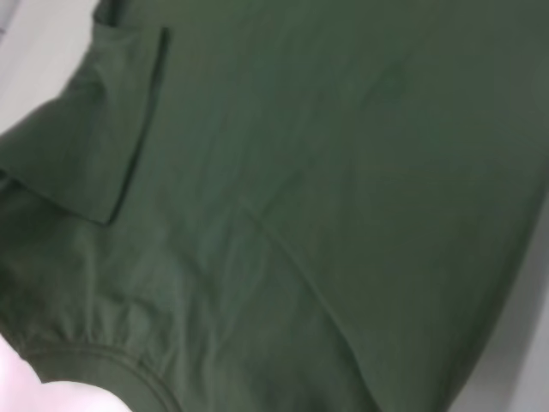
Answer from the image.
Operator: what depth is the surface at <501, 70> at
Roughly is fine.
Robot: 26 centimeters.
Operator: Which of the surface at <496, 260> and the surface at <312, 62> is at the greater distance from the camera?
Robot: The surface at <312, 62>.
Operator: Along the camera's optical axis, how much farther is the surface at <181, 158> than the surface at <424, 258>? Roughly is fine.
Robot: 16 centimeters.
Operator: the surface at <503, 158> or the surface at <313, 112> nearer to camera
Robot: The surface at <503, 158>.
Operator: How long would a straight line from the surface at <501, 70> to the surface at <313, 112> be? Roughly is fine.
Robot: 11 centimeters.
